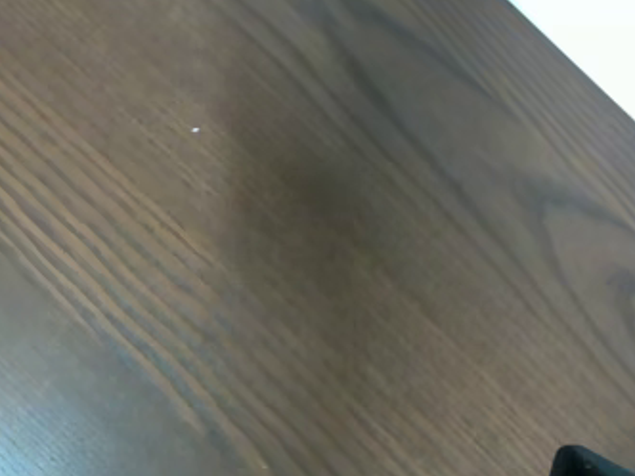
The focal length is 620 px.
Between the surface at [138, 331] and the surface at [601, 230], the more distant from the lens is the surface at [601, 230].
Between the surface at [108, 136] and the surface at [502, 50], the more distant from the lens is the surface at [502, 50].
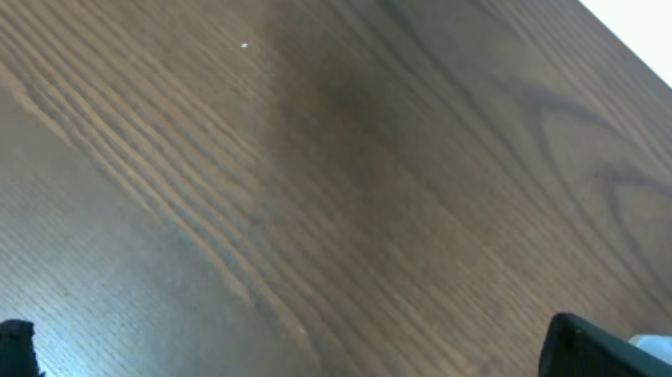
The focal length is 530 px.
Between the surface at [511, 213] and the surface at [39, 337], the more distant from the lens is the surface at [511, 213].
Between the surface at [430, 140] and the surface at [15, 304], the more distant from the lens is the surface at [430, 140].
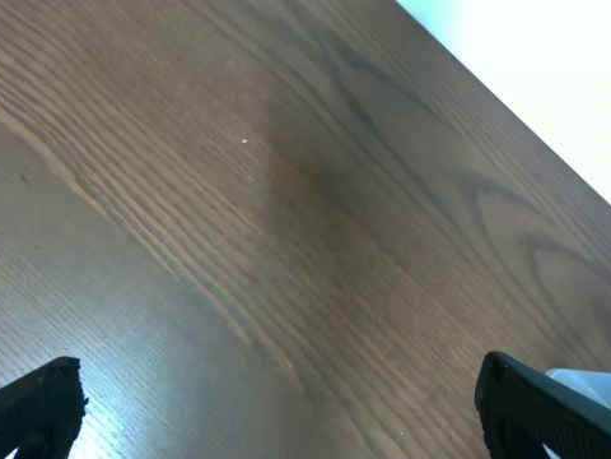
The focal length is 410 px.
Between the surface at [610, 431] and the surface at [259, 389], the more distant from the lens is the surface at [259, 389].
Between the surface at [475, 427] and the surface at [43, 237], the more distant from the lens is the surface at [475, 427].
